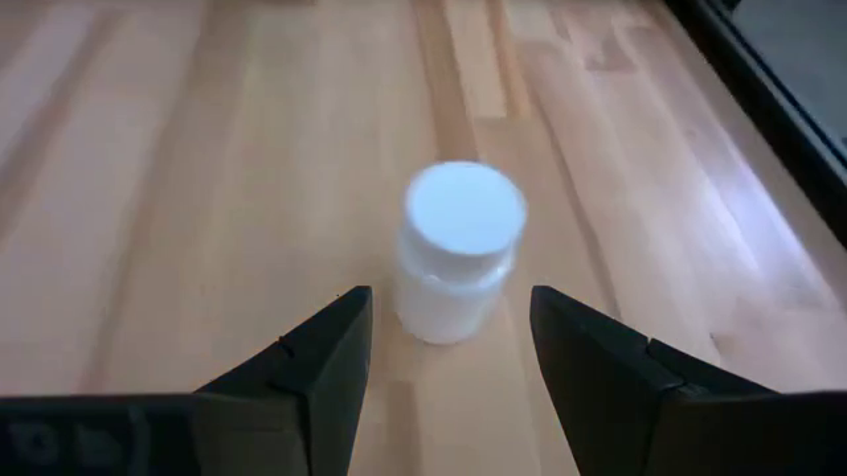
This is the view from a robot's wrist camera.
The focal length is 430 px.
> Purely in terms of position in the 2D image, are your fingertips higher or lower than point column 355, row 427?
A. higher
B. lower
A
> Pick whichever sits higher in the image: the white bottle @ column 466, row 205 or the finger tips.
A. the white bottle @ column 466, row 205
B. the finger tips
A
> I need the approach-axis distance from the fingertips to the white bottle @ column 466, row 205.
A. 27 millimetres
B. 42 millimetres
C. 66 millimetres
A
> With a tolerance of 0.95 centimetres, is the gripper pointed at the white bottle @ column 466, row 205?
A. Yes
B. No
B
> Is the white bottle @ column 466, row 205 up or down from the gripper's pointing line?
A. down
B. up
B
